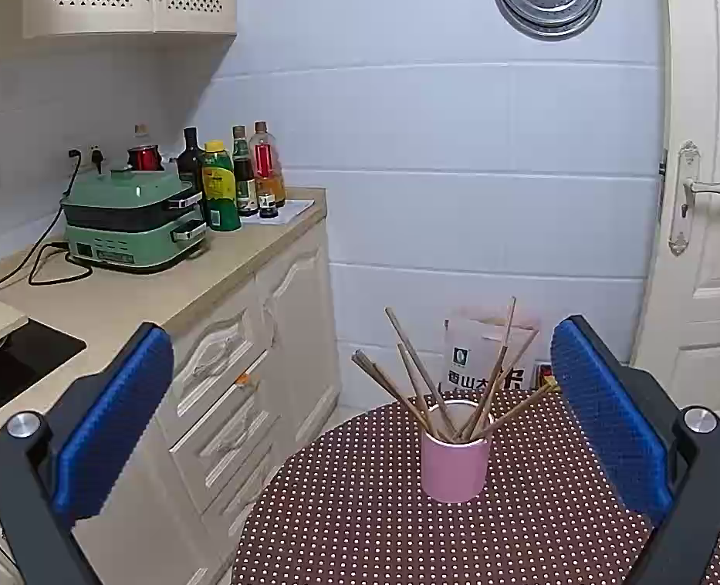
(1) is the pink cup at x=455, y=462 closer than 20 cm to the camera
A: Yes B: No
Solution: B
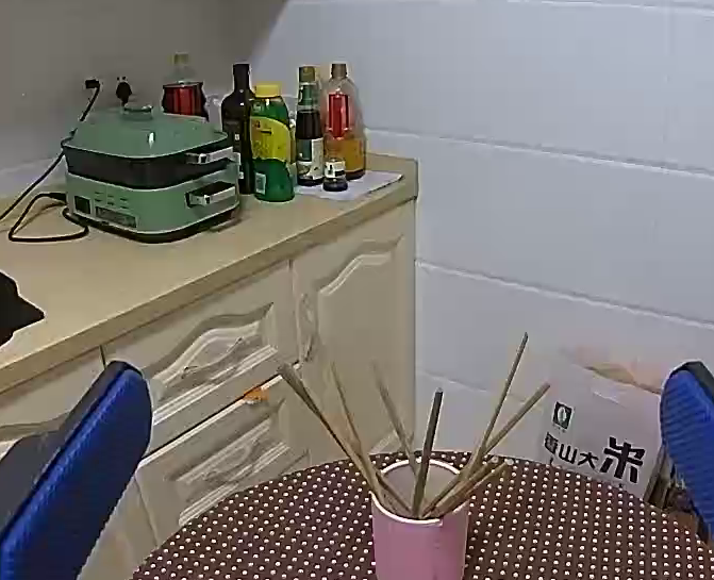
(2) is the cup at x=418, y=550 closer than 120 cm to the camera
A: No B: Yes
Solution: B
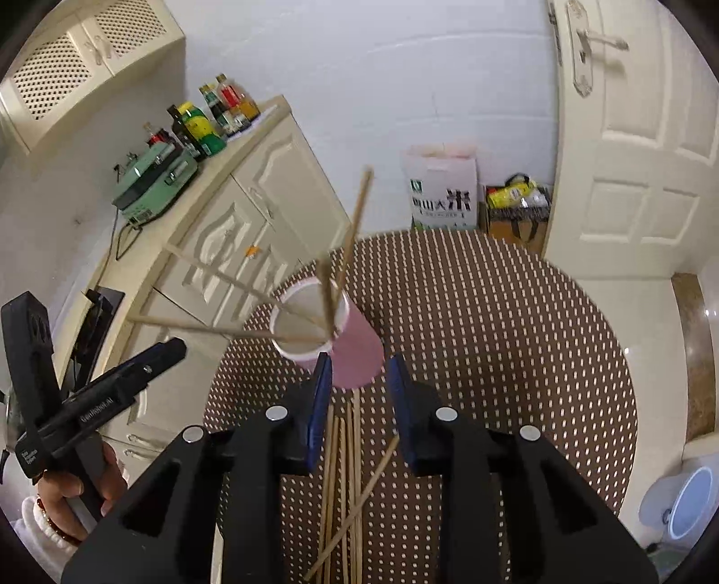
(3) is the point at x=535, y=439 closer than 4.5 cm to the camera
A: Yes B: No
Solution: B
